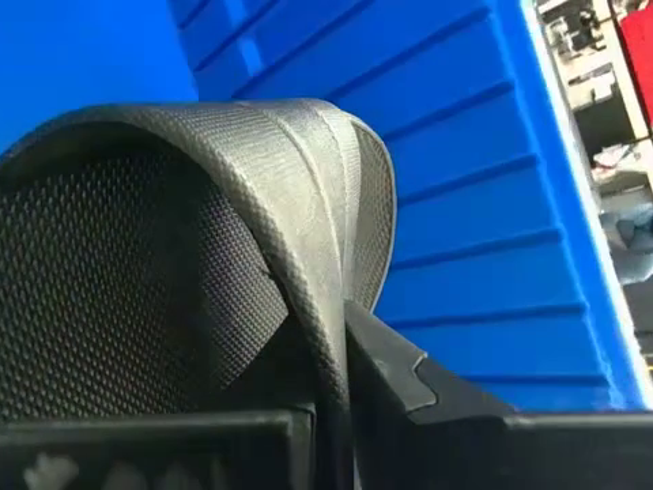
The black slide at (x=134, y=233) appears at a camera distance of 4.1 in.
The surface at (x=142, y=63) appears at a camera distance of 10.4 in.
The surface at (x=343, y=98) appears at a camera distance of 8.9 in.
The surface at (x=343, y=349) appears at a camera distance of 3.3 in.
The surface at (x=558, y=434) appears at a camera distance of 1.4 in.
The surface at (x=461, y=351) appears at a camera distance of 8.9 in.
